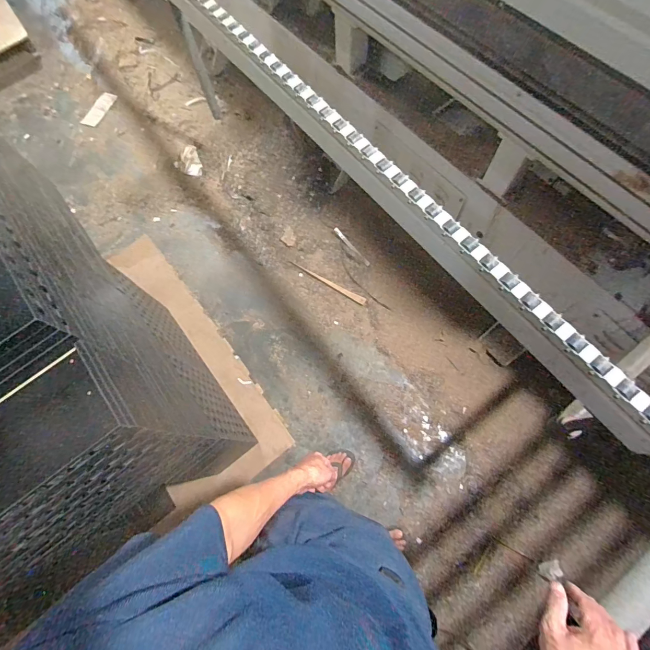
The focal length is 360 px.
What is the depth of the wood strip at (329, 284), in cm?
169.3
